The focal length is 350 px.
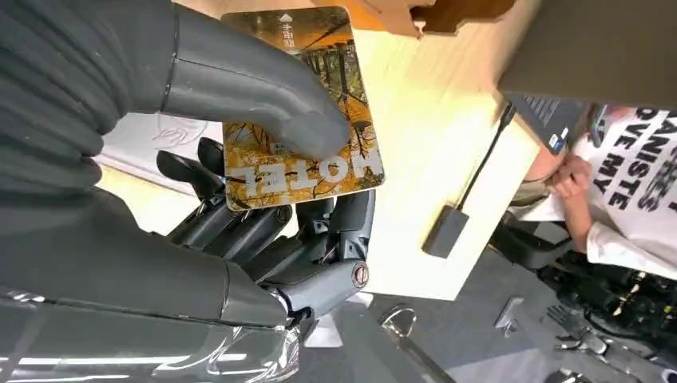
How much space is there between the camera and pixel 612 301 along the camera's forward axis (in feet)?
5.262

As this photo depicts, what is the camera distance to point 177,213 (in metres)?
0.272

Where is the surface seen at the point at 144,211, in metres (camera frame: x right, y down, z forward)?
(-0.145, 0.013, 0.257)

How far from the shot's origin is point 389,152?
0.367 meters

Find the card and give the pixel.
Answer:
[345,78]

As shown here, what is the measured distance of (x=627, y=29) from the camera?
304 millimetres

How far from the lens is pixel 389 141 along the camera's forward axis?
360 mm

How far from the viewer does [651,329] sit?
150.0 cm

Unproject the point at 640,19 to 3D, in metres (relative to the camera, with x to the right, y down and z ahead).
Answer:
(0.262, -0.152, 0.298)

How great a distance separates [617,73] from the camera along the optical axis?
0.976 feet

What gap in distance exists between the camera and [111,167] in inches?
9.07
